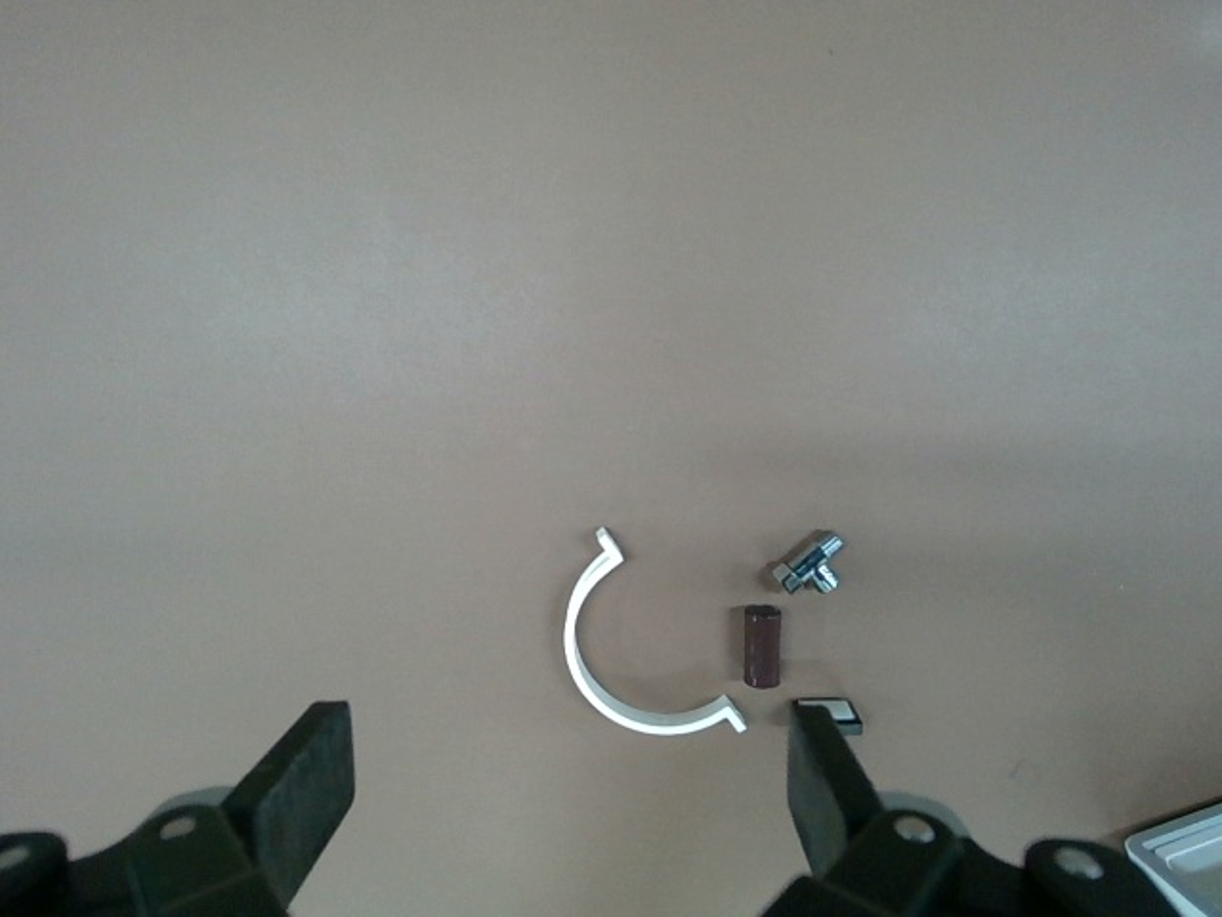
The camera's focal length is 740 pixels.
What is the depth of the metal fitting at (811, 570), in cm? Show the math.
Physical size ≈ 5.7 cm
Opposite edges: (788, 591), (843, 544)
Size in the image = √((843 − 788)² + (591 − 544)²) = 72 px
Distance from the camera = focal length × physical size ÷ size in the image = 740 × 5.7 ÷ 72 = 58.6 cm
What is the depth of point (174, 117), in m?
0.554
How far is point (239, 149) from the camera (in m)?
0.557
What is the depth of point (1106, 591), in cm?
60.7
